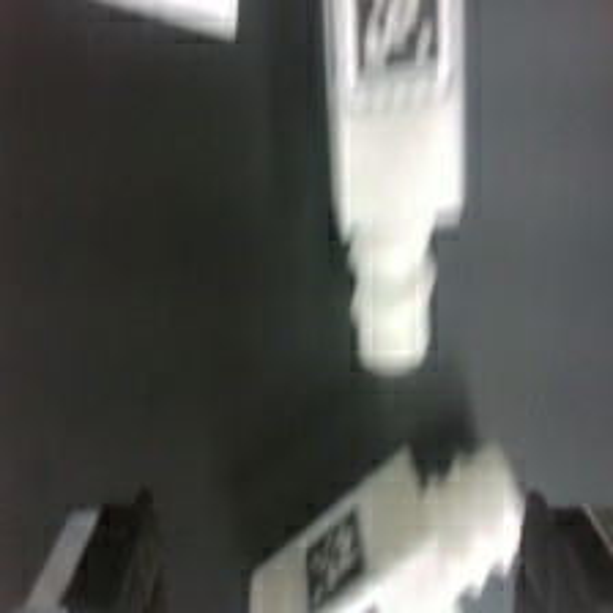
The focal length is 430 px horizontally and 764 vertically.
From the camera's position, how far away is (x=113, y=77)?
129 mm

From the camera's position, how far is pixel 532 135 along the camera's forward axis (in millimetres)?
138

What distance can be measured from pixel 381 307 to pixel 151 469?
0.087 metres

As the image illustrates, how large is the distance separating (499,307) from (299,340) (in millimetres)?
68

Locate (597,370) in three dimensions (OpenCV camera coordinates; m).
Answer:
(0.102, 0.014, 0.154)

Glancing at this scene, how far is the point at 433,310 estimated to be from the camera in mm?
147

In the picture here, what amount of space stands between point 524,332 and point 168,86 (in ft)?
0.411

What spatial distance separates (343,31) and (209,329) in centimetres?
7.1

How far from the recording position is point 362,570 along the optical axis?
14.1cm

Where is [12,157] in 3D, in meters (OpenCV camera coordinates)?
(-0.091, -0.025, 0.131)

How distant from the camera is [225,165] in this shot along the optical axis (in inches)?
5.32

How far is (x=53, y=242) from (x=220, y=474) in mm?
68

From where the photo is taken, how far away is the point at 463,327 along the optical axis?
0.486ft

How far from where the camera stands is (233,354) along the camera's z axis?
145 mm

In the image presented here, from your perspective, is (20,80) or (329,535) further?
(329,535)

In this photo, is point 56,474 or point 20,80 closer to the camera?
point 20,80

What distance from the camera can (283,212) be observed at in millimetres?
138

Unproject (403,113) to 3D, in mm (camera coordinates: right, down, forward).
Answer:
(23, -26, 106)

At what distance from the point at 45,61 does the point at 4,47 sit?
0.012 metres

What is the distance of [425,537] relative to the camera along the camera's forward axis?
0.454 feet
